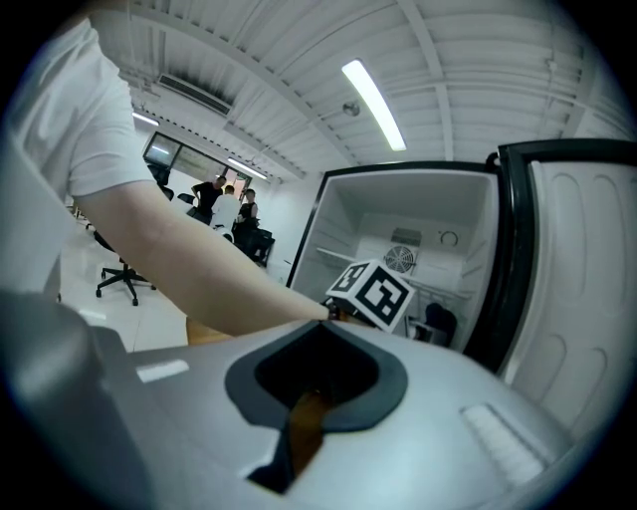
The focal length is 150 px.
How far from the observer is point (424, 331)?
0.518 ft

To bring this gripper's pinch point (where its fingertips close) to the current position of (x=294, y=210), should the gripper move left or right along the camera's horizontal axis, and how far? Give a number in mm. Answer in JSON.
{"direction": "left", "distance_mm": 645}

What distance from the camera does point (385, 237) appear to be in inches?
18.15

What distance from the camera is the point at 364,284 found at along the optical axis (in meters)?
0.16

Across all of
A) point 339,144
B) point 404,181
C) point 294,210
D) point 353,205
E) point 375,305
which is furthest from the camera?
point 294,210

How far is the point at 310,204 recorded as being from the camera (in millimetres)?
3489

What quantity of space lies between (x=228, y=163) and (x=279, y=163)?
1877mm

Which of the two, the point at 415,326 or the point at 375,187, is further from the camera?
the point at 375,187

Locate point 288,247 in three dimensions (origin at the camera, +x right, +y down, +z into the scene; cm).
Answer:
(-74.9, -0.8, 355.2)

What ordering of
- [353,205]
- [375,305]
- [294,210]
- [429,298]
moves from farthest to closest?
[294,210] → [353,205] → [429,298] → [375,305]

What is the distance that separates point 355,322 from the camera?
0.527 ft

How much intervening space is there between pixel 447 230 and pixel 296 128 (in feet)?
9.88

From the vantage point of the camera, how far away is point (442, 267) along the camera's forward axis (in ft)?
1.08

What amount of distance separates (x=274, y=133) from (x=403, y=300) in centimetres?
358.8

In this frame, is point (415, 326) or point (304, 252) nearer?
point (415, 326)

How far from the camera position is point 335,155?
109.11 inches

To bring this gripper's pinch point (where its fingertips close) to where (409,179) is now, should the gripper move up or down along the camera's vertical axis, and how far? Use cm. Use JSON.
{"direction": "up", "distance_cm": 19.1}

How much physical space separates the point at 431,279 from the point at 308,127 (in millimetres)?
2904

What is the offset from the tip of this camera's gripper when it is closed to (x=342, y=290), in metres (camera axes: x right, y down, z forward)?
(0.035, -0.002, 0.069)

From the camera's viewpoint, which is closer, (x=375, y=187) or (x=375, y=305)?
(x=375, y=305)

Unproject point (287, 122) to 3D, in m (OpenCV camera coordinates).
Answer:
(-0.570, -2.227, 2.171)

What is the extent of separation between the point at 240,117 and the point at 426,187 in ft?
11.84

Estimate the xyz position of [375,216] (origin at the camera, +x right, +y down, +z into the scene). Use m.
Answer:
(0.196, -0.109, 0.499)

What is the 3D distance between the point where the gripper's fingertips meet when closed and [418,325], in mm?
152

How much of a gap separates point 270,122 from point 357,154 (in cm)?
177.3

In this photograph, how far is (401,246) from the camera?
16.38 inches

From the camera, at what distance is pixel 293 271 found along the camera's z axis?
39.9 cm
